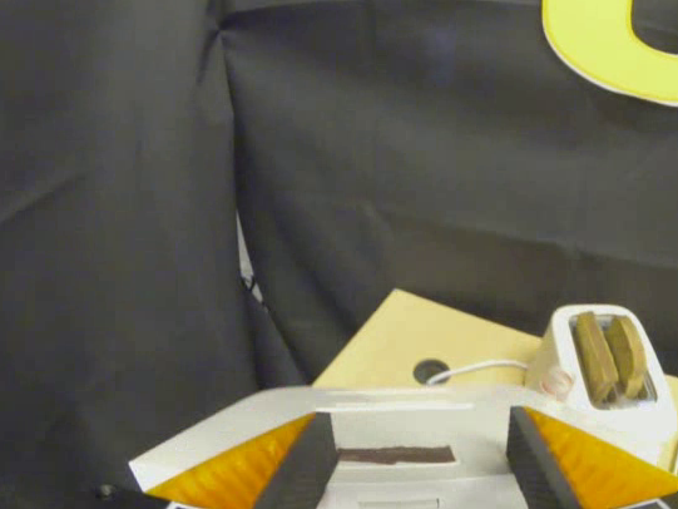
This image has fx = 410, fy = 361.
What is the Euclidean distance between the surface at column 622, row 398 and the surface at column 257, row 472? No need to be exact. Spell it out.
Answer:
Forty-four centimetres
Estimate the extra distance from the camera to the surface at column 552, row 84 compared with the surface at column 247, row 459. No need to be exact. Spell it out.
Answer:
Thirty-three centimetres
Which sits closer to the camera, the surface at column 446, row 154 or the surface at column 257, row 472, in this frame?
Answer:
The surface at column 257, row 472
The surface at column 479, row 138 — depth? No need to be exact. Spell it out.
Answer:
Fifty-five centimetres
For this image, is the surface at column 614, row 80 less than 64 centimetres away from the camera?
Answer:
Yes
